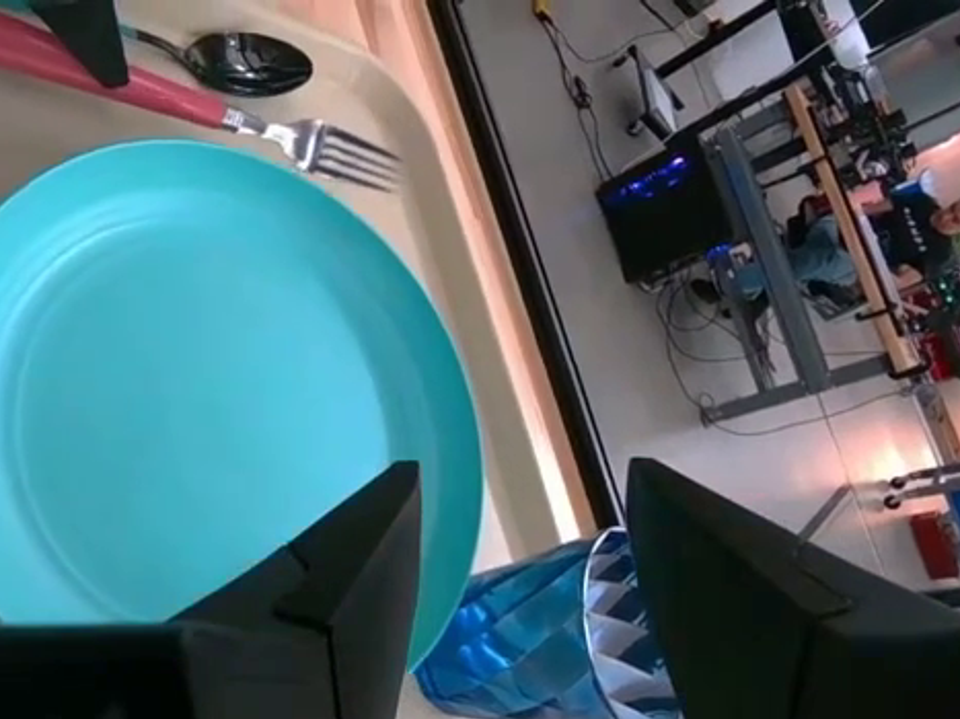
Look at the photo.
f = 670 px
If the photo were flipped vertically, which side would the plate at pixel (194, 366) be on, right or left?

left

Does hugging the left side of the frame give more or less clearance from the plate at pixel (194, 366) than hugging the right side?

less

